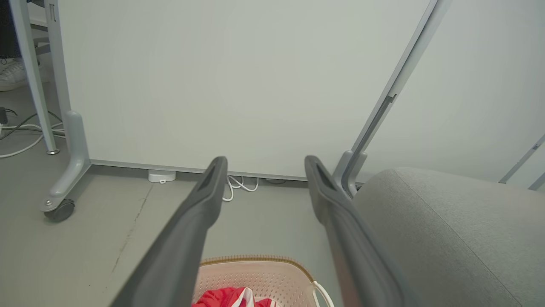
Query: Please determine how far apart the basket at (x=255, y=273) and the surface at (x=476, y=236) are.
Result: 0.47 metres
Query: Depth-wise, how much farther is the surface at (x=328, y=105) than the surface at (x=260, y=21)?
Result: 0.19 metres
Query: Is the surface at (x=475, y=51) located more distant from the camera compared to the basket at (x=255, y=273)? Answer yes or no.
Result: yes
